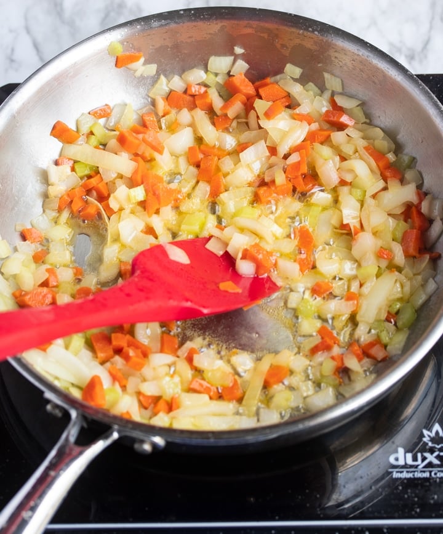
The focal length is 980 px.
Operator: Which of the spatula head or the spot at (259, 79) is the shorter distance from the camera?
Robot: The spatula head
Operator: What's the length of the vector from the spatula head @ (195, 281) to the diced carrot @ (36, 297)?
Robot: About 9.3cm
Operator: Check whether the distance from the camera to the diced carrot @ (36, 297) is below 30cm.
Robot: Nope
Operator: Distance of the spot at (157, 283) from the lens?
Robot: About 52.4cm
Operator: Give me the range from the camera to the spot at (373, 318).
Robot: About 54.9cm
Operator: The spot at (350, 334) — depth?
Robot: About 55.4cm
